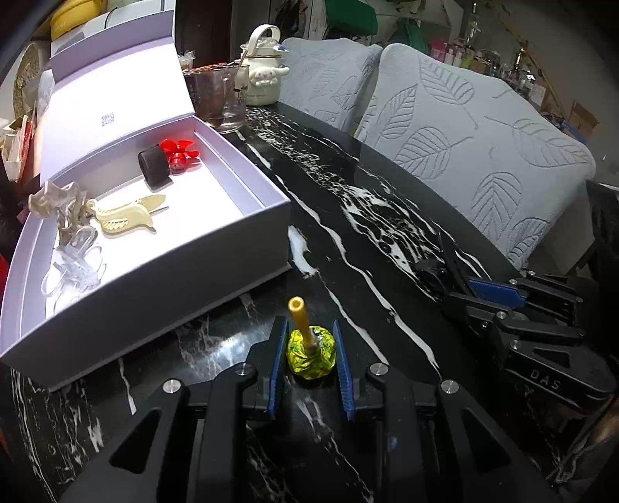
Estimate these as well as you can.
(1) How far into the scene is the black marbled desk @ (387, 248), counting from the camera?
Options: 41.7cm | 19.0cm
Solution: 19.0cm
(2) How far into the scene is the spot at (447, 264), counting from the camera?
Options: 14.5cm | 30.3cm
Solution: 14.5cm
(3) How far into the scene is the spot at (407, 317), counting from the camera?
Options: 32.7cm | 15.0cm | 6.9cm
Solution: 15.0cm
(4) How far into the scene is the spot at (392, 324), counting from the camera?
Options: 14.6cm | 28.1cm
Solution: 14.6cm
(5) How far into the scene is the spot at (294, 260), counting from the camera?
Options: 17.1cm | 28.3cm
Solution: 17.1cm
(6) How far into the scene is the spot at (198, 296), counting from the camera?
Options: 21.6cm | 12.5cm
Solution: 12.5cm
